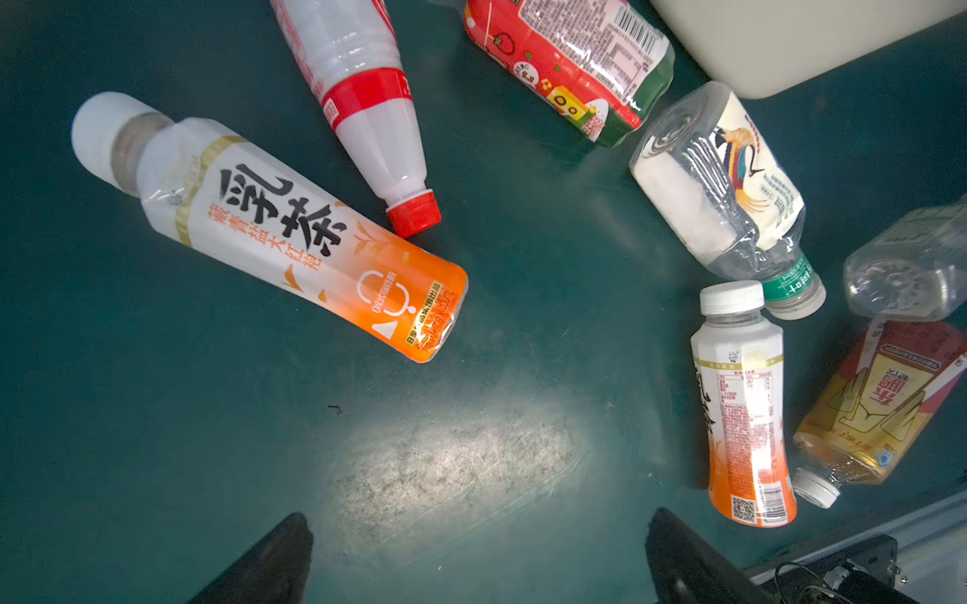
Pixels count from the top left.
If y coordinates were measured upward from the bottom edge of the photo, which of the white red-capped bottle at (x=340, y=36) or the orange-and-white bottle at (x=737, y=345) would have the larger y?
[1] the orange-and-white bottle
[2] the white red-capped bottle
2

Is it true that the white red-capped bottle at (x=340, y=36) is closer to the camera than the orange-and-white bottle at (x=737, y=345)?
[1] no
[2] yes
2

If the white red-capped bottle at (x=340, y=36) is towed to the right on screen, is it being pulled toward the orange-and-white bottle at (x=737, y=345)?
[1] no
[2] yes
2

In pixel coordinates, is x of the white red-capped bottle at (x=340, y=36) minus x of the orange-and-white bottle at (x=737, y=345) negative or positive?
[1] positive
[2] negative
2

